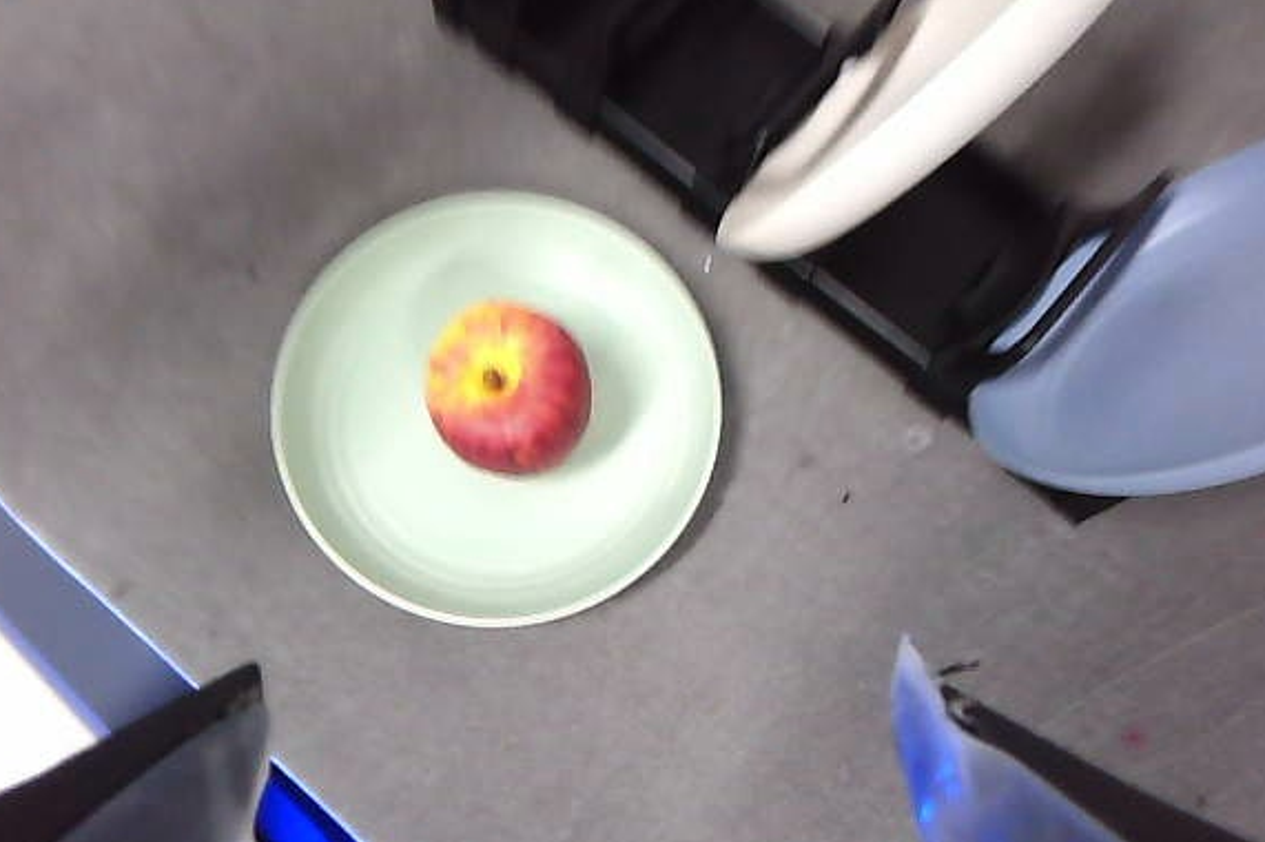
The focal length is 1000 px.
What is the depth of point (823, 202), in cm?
34.8
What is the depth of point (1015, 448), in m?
0.406
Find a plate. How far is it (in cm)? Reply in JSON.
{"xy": [466, 546], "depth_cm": 45.0}
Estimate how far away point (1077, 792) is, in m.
0.097
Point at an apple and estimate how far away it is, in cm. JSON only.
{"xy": [510, 382], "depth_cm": 40.1}
